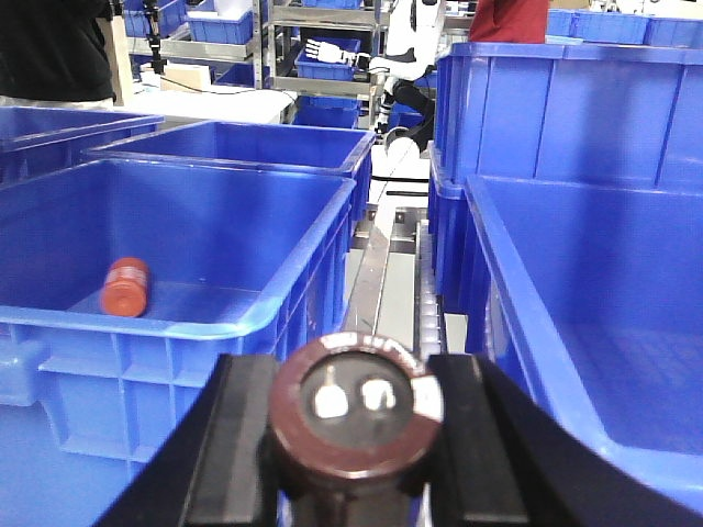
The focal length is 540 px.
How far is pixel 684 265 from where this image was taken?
1.915 ft

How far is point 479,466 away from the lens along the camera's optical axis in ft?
0.258

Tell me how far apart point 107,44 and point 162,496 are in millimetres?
1739

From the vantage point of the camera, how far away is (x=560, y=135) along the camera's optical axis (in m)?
0.597

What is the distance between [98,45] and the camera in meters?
1.506

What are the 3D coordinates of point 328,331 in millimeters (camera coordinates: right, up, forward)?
(-21, -86, 537)

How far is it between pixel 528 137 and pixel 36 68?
1351 millimetres

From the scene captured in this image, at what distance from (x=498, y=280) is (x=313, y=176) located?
331mm

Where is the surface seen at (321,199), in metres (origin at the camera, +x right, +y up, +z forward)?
(-0.033, 0.053, 0.631)

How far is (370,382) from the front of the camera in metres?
0.088

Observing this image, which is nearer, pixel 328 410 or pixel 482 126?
pixel 328 410

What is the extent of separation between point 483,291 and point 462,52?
0.927 ft

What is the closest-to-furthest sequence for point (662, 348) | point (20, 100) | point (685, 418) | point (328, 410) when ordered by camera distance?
point (328, 410), point (685, 418), point (662, 348), point (20, 100)

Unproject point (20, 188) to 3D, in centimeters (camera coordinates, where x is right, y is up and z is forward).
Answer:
(-30.4, 5.2, 50.6)

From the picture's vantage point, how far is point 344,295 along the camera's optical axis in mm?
664

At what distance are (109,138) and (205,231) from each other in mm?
350

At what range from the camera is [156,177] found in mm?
643

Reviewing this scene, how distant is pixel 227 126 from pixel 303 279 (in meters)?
0.732

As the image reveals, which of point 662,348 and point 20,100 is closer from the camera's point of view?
point 662,348

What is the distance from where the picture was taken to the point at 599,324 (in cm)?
61.7

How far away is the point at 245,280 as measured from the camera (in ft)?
2.229

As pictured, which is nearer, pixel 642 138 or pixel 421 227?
pixel 642 138

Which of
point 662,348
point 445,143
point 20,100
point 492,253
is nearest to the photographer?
point 492,253
